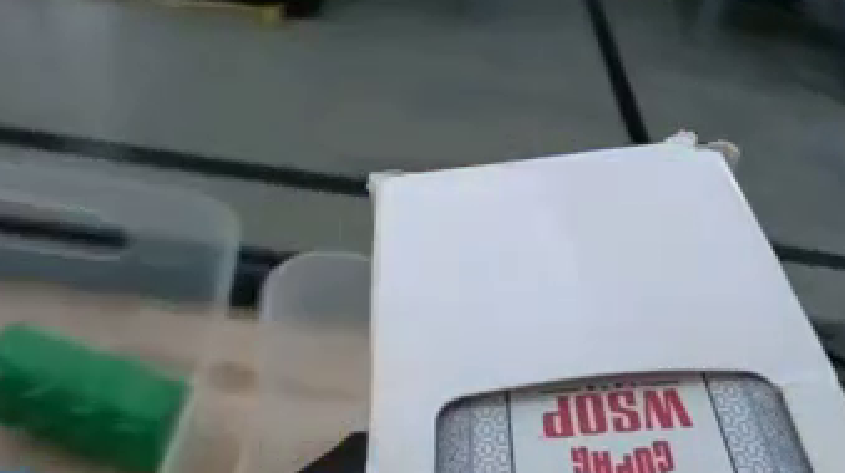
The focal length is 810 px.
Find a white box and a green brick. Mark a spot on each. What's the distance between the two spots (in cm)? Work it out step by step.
White box: pixel (574, 267), depth: about 11.6 cm
Green brick: pixel (76, 394), depth: about 26.6 cm
Gap across the image: about 16.0 cm
Depth gap = 26.6 - 11.6 = 15.0 cm
Straight-line distance = sqrt(gap across the image^2 + depth gap^2) = sqrt(16.0^2 + 15.0^2) = 21.9 cm
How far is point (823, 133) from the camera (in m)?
2.89
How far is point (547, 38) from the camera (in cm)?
290.3
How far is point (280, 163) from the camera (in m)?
1.98
